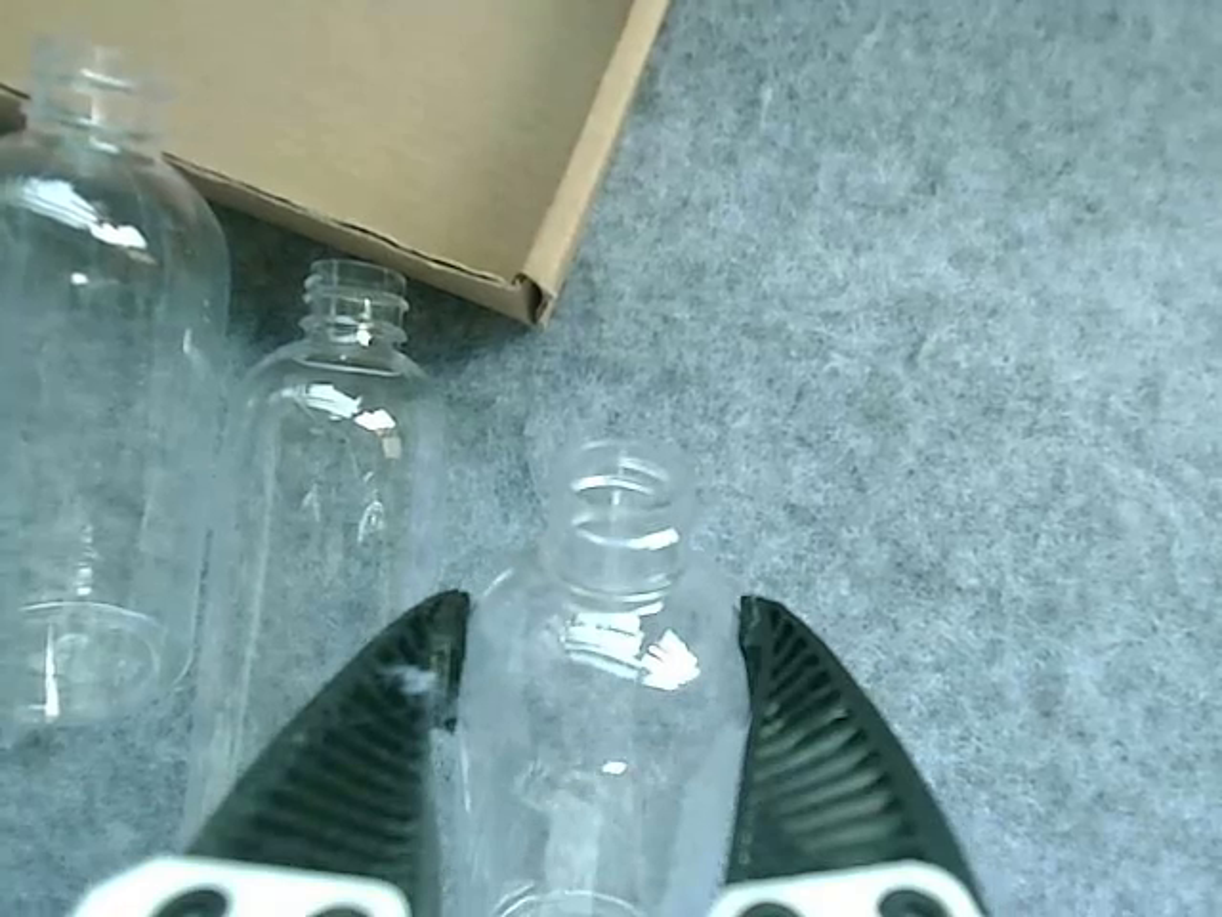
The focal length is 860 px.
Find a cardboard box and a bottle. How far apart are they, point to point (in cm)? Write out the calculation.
Cardboard box: at (430, 138), depth ≈ 18.5 cm
Bottle: at (100, 554), depth ≈ 17.9 cm
Difference across the image ≈ 11.1 cm
Depth difference = 18.5 - 17.9 = 0.6 cm
Total distance = √(difference across the image² + depth difference²) = √(11.1² + 0.6²) = 11.1 cm
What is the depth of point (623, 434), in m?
0.19
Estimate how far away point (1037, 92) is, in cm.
19.9
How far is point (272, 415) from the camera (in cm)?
18.3
